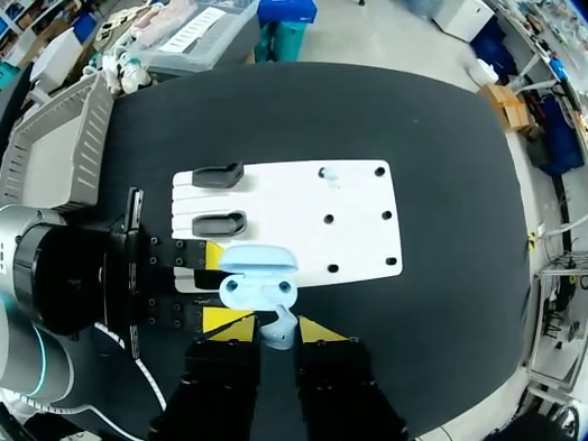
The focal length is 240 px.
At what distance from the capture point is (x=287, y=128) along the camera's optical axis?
1.044ft

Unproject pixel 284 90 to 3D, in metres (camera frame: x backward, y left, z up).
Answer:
(-0.329, 0.012, 0.203)

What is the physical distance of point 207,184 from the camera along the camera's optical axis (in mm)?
264

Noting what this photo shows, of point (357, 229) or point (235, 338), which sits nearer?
point (235, 338)

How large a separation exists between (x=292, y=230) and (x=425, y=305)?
0.743 feet

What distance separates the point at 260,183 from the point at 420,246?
0.239m

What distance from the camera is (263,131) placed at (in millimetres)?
315

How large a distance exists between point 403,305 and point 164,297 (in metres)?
0.294

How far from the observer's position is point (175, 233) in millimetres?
277

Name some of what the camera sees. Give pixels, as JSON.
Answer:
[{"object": "small pale earbud", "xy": [276, 337]}]

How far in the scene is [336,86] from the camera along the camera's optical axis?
1.108ft

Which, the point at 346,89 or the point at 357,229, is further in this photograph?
the point at 346,89

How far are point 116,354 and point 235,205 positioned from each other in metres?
0.307

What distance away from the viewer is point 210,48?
1.339ft

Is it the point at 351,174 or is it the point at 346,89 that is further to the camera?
the point at 346,89

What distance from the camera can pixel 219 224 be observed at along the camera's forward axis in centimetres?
25.3

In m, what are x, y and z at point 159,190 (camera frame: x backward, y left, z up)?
(-0.292, 0.187, 0.044)

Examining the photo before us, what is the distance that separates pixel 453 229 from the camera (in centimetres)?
31.4
